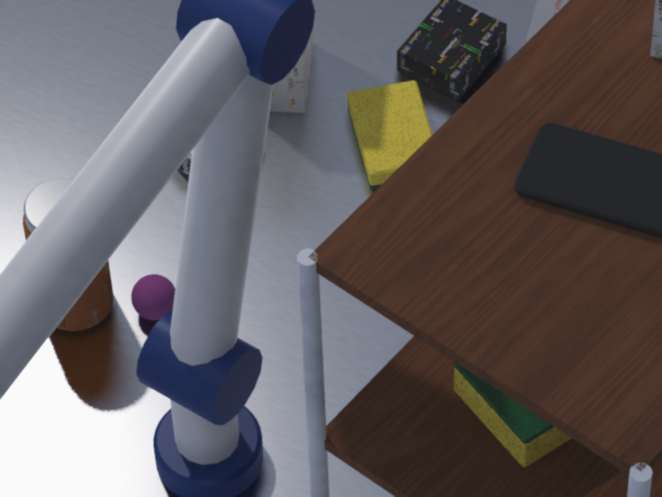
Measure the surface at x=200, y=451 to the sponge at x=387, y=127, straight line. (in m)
Looks like 0.43 meters.

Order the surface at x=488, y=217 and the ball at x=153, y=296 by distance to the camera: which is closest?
The surface at x=488, y=217 is nearer.

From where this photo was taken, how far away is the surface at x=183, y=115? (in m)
It's roughly 2.18 meters from the lens.

